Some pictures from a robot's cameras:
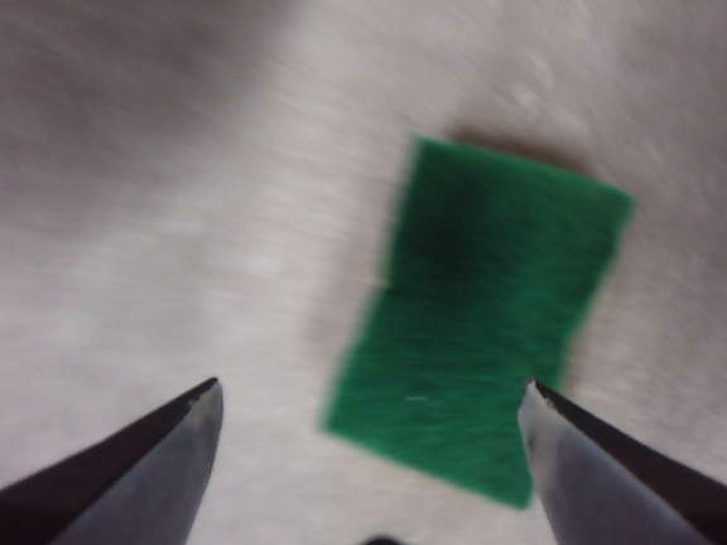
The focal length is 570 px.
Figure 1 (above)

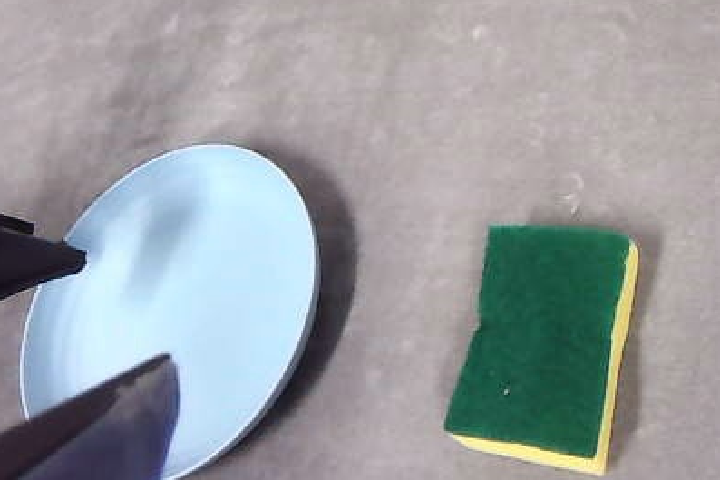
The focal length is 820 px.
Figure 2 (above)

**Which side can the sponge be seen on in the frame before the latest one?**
Right

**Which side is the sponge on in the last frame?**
Right

